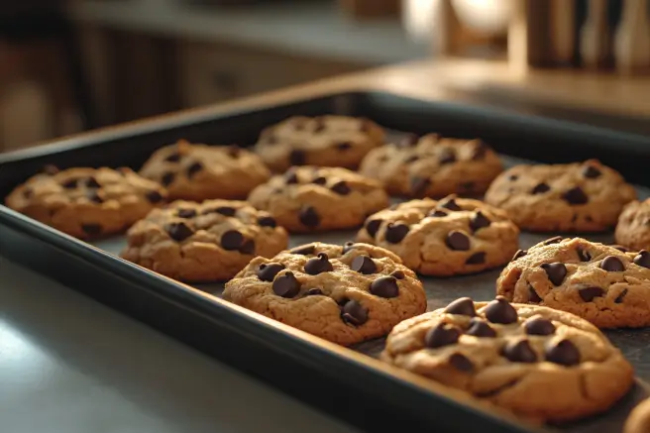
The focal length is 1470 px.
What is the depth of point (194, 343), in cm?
50.5
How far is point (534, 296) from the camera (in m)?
0.549
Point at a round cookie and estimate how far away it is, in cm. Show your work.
Pixel: (514, 357)
Edge pixels: (389, 335), (631, 380)
Span in the image = √((631 − 389)² + (380 − 335)²) = 246 px
Physical span ≈ 7.8 cm
Distance = focal length × physical span ÷ span in the image = 1470 × 7.8 ÷ 246 = 46.6 cm
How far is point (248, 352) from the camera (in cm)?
47.8
